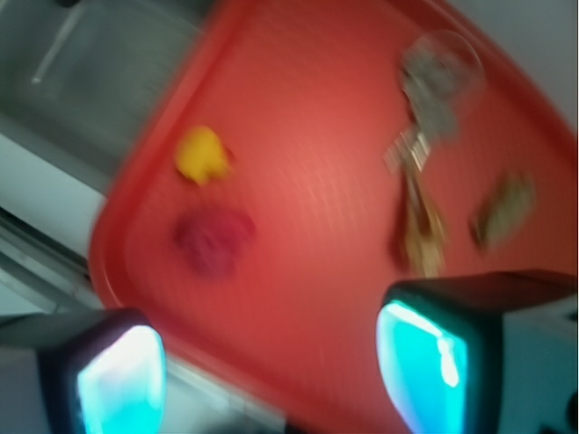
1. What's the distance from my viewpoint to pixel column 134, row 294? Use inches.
approximately 7.5 in
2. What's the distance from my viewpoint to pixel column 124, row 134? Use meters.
approximately 0.253 m
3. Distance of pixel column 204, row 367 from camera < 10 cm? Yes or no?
no
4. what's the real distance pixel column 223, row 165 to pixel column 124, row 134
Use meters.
approximately 0.130 m
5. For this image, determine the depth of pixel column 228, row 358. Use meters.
approximately 0.198 m
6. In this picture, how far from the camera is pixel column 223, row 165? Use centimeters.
approximately 18.0 cm
